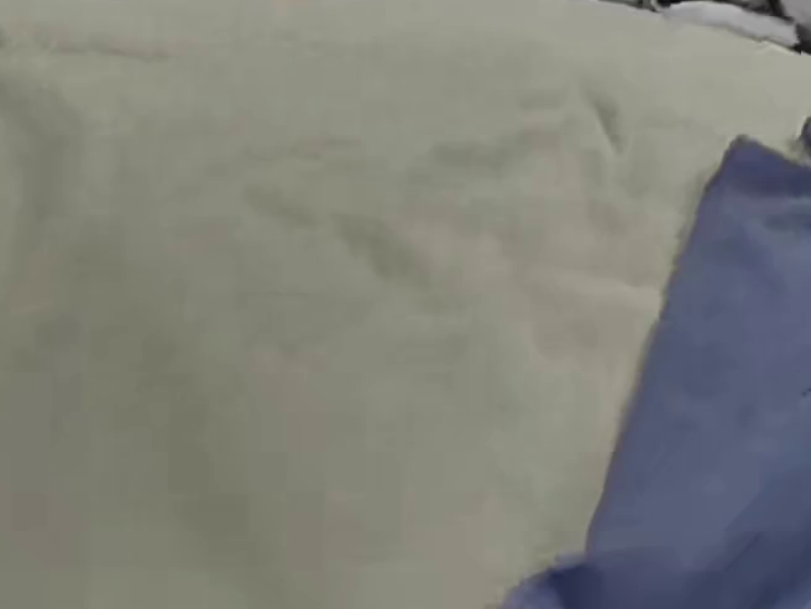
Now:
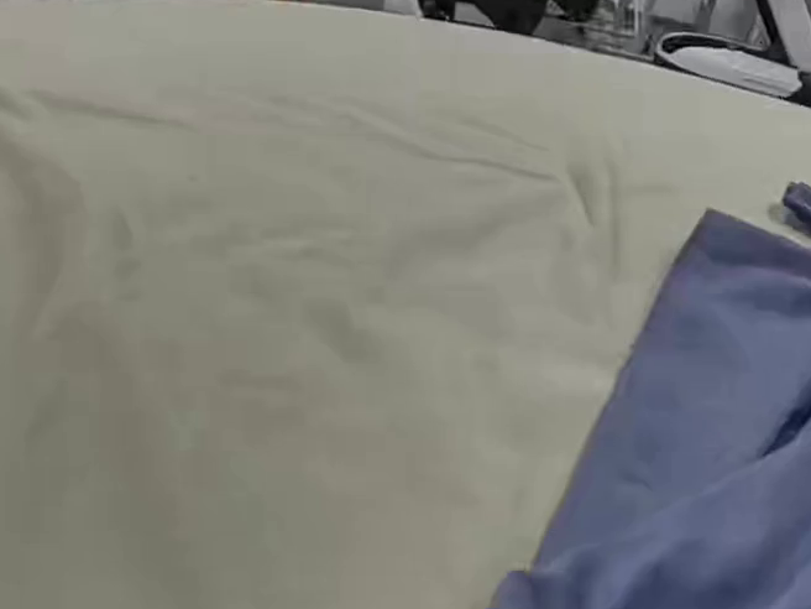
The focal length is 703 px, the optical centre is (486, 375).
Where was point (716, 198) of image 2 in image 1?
[743, 128]
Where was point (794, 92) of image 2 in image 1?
[793, 45]
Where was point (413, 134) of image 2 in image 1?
[425, 69]
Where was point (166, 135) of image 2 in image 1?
[169, 72]
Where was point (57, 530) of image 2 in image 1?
[71, 463]
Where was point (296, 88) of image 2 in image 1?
[300, 28]
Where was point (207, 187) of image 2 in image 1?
[216, 118]
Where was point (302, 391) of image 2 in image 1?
[334, 312]
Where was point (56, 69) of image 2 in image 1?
[49, 17]
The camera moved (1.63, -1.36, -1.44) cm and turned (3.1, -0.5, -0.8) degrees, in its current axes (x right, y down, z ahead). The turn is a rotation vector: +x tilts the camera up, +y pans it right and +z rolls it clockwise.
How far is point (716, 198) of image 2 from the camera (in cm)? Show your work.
Same point in image 1: (743, 128)
Lens distortion: too large to triangulate
Depth: about 47.5 cm
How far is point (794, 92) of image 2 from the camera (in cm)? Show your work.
Same point in image 1: (793, 45)
Lens distortion: too large to triangulate
Depth: about 227.5 cm
